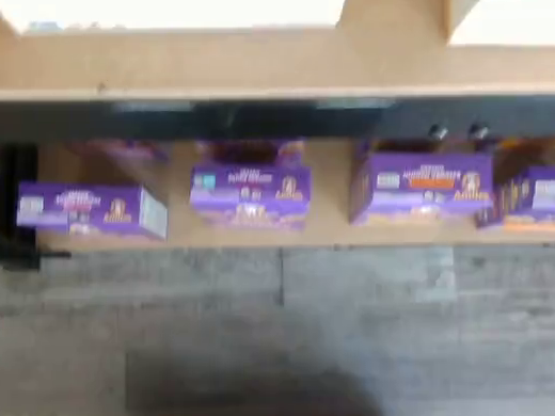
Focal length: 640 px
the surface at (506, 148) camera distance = 37.9 in
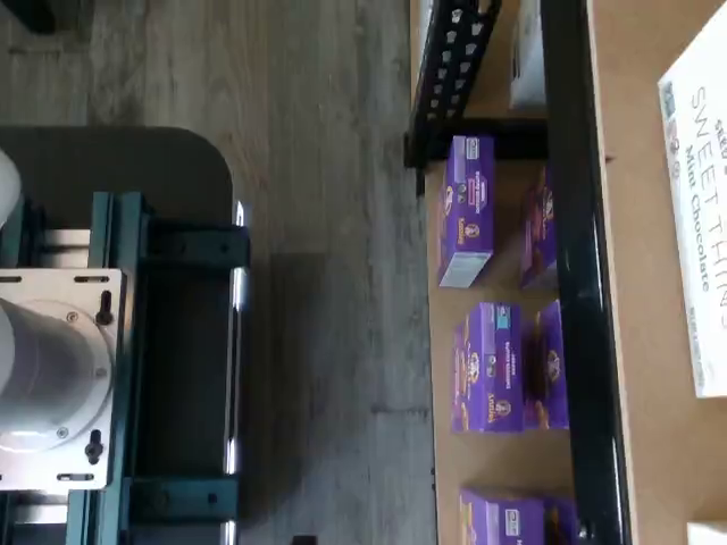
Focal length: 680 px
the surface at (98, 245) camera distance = 24.6 in
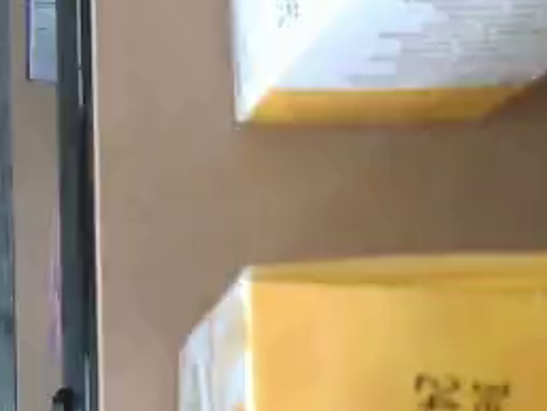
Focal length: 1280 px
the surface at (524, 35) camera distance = 8.6 in
